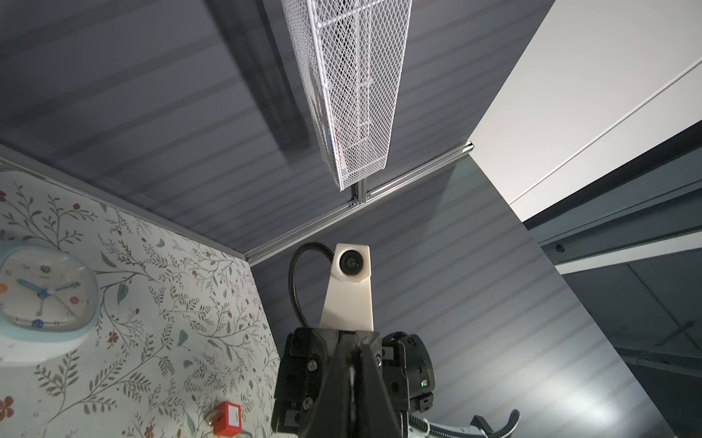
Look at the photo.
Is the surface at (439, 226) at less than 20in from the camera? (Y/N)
N
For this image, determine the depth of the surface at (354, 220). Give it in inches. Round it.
~36in
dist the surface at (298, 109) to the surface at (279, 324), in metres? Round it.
~0.65m
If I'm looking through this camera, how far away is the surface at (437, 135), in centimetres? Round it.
~80cm
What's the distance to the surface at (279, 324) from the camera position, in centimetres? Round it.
~83cm
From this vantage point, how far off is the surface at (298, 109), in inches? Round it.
~18in
